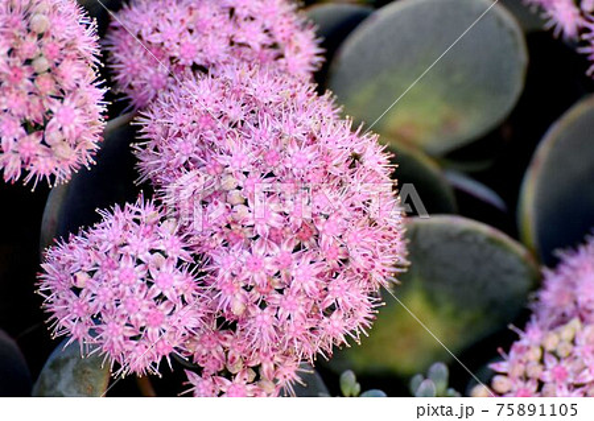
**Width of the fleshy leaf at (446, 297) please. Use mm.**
26

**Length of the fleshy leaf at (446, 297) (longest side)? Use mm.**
40

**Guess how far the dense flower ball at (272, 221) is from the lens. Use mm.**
189

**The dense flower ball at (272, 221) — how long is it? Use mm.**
51

